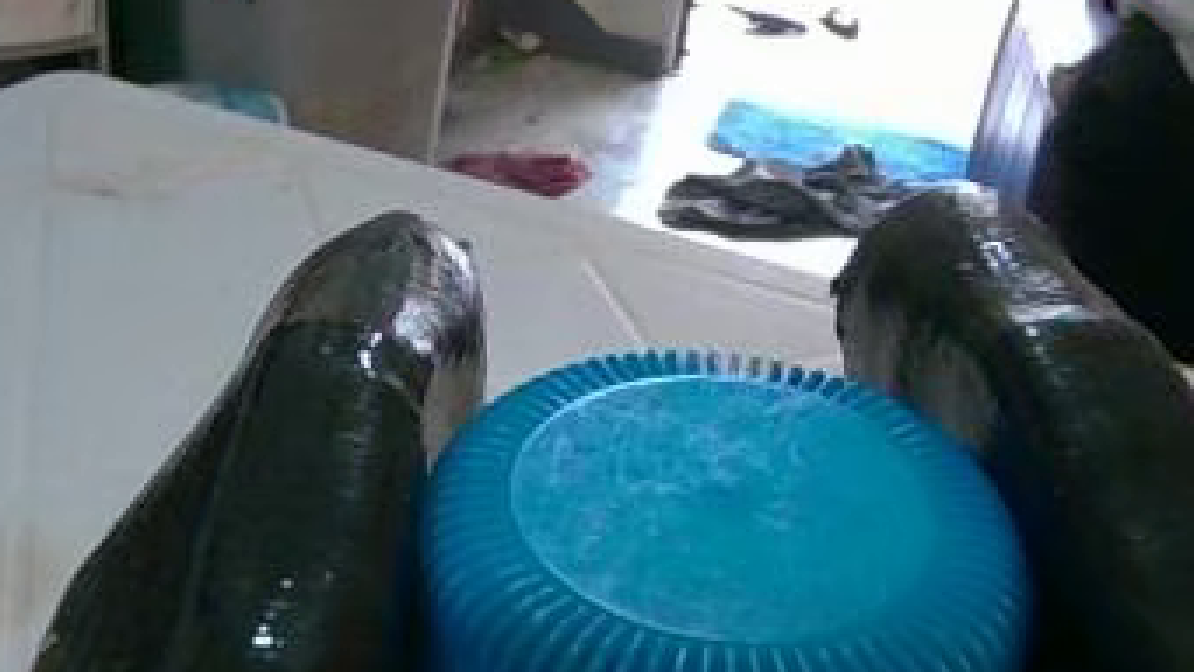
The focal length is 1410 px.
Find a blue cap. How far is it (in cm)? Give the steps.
Pixel: (716, 652)
Endpoints: (432, 668), (1017, 668)
Size in pixels = 1017 − 432 = 585 px
True size ≈ 2.6 cm
Depth = focal length × true size / size in pixels = 1410 × 2.6 / 585 = 6.3 cm
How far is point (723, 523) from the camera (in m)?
0.067
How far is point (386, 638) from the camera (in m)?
0.062
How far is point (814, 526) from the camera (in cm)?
6.7
